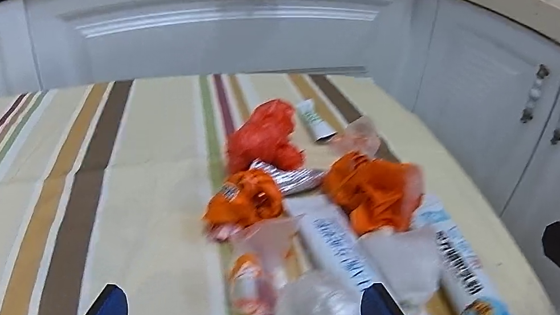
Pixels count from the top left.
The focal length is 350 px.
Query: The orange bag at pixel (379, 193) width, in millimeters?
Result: I'd say 53 mm.
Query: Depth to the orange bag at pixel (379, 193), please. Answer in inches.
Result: Looks like 9.1 in.
